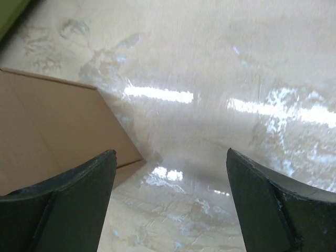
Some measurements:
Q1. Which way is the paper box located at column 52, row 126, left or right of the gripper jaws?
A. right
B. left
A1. B. left

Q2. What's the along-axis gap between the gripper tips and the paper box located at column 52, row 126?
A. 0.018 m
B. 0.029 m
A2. A. 0.018 m

